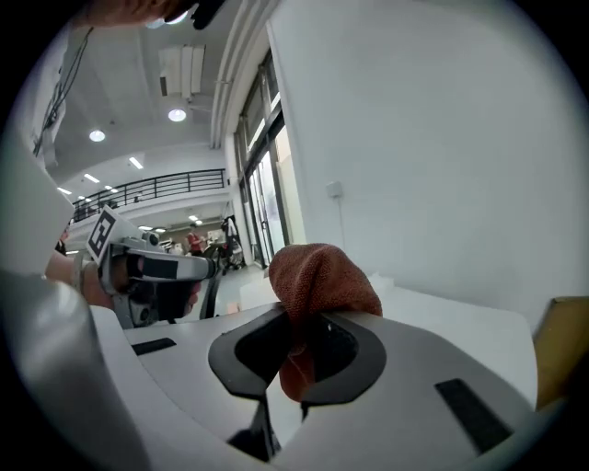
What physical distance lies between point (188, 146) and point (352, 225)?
625.8 cm

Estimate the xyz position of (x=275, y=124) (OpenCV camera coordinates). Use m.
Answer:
(-0.349, -1.613, 1.726)

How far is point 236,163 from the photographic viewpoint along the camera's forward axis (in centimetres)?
400.4

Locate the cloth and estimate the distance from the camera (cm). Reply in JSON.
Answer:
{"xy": [317, 277], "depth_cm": 9.6}

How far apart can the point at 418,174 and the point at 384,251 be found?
376 millimetres

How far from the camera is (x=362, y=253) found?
72.5cm

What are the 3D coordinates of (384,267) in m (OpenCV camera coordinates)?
(0.422, 0.166, 0.621)

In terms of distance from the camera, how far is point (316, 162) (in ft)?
2.88

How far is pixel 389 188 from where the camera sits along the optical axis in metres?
0.53

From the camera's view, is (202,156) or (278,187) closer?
(278,187)

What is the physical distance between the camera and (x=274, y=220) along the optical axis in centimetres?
235.5

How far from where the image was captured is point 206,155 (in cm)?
425.6

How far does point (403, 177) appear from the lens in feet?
1.55

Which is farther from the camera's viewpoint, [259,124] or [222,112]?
[222,112]

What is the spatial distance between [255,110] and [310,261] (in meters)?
3.80

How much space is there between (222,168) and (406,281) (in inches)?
229.00

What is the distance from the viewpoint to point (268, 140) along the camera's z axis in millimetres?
1927
